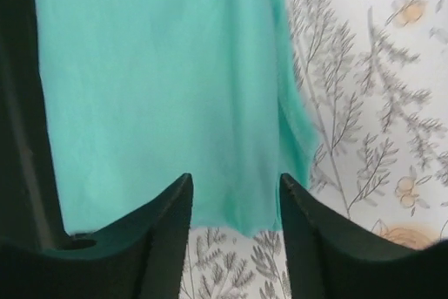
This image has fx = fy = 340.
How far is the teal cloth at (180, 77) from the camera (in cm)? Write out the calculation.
Physical size ≈ 18.1 cm
Edge pixels: (44, 88), (292, 68)
Apparent size = sqrt((292 - 44)^2 + (88 - 68)^2) = 249 px
Depth = focal length * physical size / apparent size = 340 * 18.1 / 249 = 24.7 cm
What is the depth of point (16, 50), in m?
0.309
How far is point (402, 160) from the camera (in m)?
0.212
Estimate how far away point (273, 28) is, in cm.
21.1
